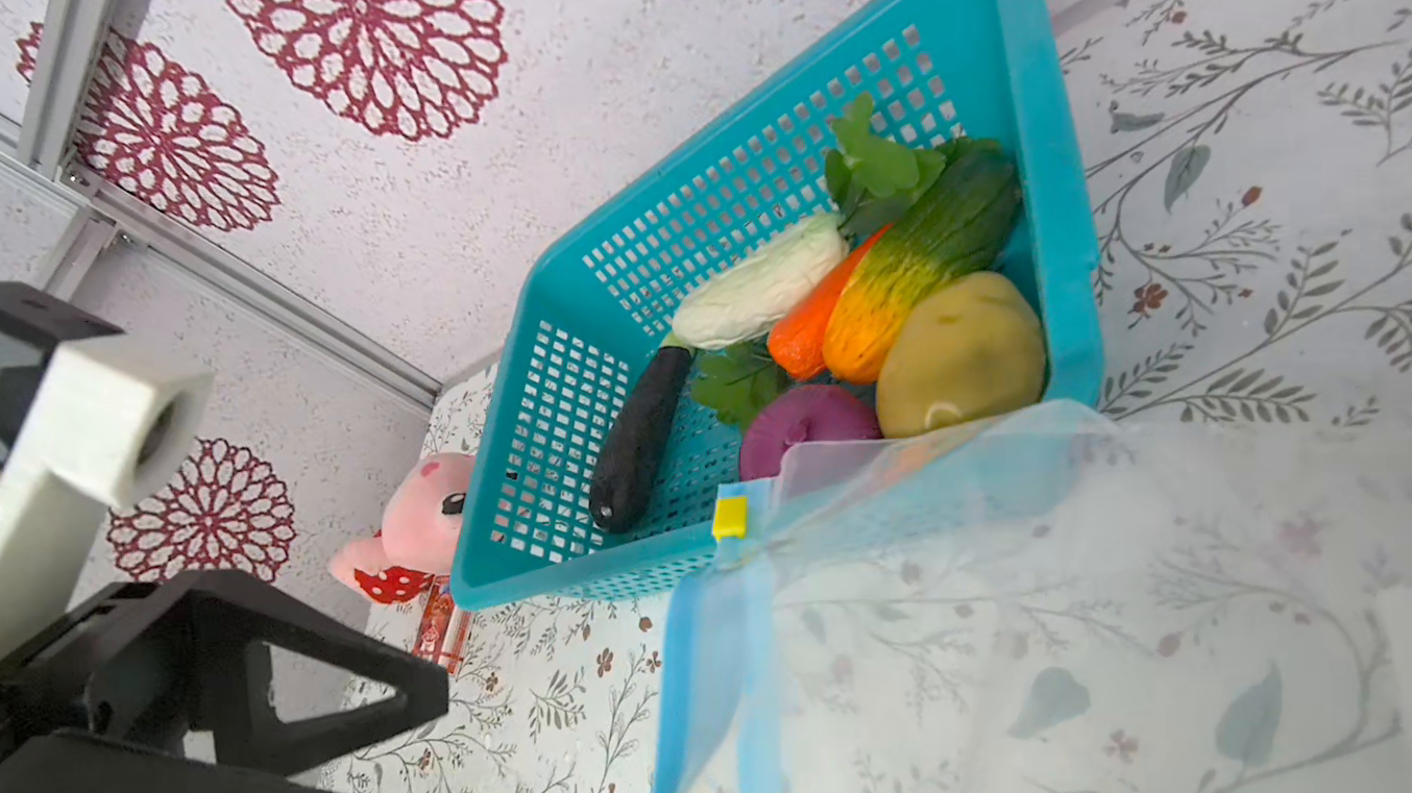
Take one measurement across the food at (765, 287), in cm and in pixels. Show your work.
True span ≈ 12.0 cm
Edge pixels: (681, 343), (842, 237)
Apparent span = √((842 − 681)² + (343 − 237)²) = 193 px
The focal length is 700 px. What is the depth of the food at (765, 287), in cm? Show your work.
Distance from the camera = focal length × true span ÷ apparent span = 700 × 12.0 ÷ 193 = 43.5 cm
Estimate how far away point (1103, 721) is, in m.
0.255
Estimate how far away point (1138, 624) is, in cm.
25.8
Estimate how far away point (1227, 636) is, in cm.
23.9
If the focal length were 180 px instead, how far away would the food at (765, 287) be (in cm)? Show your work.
Distance from the camera = focal length × true span ÷ apparent span = 180 × 12.0 ÷ 193 = 11.2 cm
